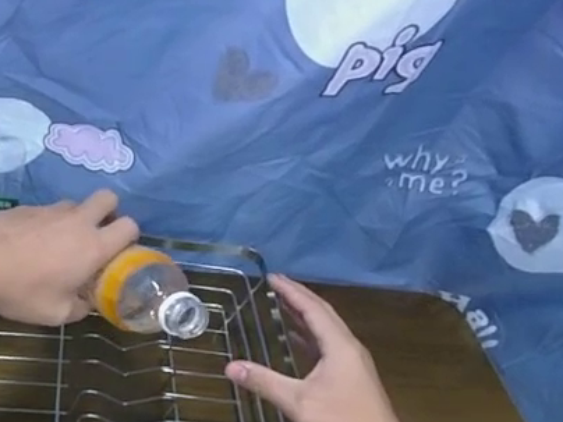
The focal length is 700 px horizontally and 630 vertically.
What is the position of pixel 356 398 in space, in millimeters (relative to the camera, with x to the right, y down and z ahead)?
(46, 137, 489)

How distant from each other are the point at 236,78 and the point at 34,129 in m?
0.195

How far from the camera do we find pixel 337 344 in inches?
19.94

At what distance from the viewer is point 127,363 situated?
664 mm

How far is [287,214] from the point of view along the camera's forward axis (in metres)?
0.793

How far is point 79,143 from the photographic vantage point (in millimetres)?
649

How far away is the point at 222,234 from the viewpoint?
0.798 metres

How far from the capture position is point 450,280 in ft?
2.958

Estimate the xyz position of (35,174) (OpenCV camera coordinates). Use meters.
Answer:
(-0.239, -0.041, 0.660)

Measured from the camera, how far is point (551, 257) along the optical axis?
0.745 m

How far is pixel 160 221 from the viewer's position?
0.725 m

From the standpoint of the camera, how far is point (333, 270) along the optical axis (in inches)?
35.50

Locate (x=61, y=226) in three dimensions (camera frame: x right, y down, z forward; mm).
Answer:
(-141, 11, 439)
